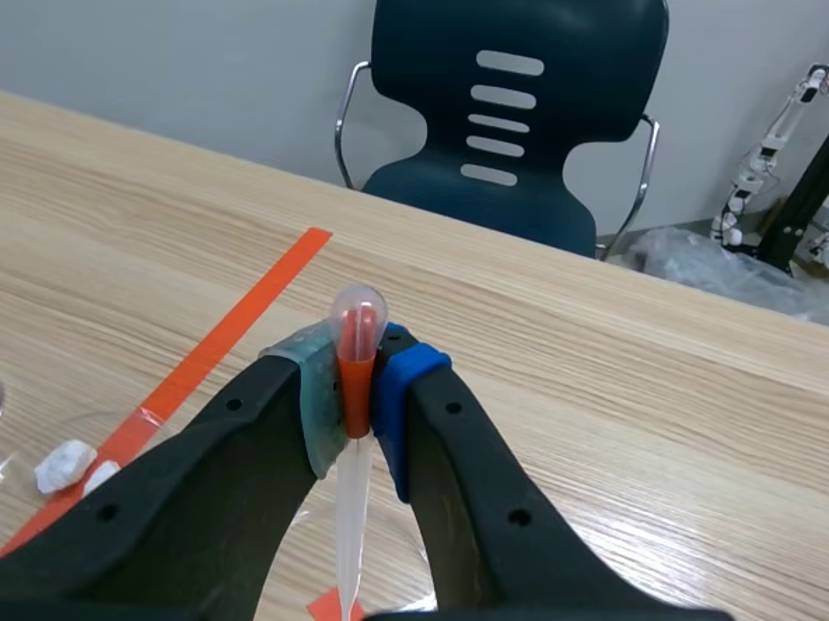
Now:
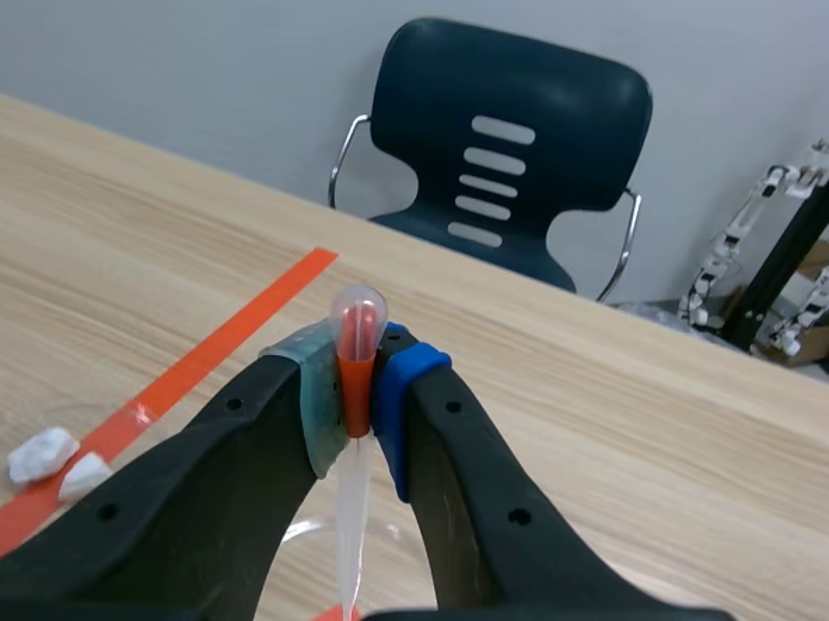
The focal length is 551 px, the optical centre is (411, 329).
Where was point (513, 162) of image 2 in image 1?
[522, 97]
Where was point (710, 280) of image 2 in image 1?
[745, 197]
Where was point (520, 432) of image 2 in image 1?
[511, 408]
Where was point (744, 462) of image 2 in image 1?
[739, 422]
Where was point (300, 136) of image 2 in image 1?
[302, 88]
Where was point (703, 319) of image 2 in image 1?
[737, 239]
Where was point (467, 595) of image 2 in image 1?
on the gripper
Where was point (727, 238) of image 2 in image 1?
[763, 151]
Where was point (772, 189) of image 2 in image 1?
[812, 93]
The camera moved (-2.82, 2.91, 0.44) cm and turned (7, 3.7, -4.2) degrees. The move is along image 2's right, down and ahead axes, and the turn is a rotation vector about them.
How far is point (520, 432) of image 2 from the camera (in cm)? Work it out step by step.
Same point in image 1: (511, 408)
Lens distortion: small
Corrected for the turn = (511, 408) rotated by (-7, -3.7, 4.2) degrees = (468, 483)
Shift in x = 468 − 520 = -52 px
Pixels from centre = 468 − 411 = 57 px
Depth = (focal length × move right − pixels from centre × move ahead) / shift = (551 × (-2.82) − 57 × 0.44) / (-52) = (-1553.82 − 25.08) / (-52) = -1578.9 / (-52) = 30.4 cm
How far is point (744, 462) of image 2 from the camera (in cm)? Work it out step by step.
Same point in image 1: (739, 422)
Lens distortion: small
Corrected for the turn = (739, 422) rotated by (-7, -3.7, 4.2) degrees = (692, 511)
Shift in x = 692 − 744 = -52 px
Pixels from centre = 692 − 411 = 281 px
Depth = (focal length × move right − pixels from centre × move ahead) / shift = (551 × (-2.82) − 281 × 0.44) / (-52) = (-1553.82 − 123.64) / (-52) = -1677.46 / (-52) = 32.3 cm
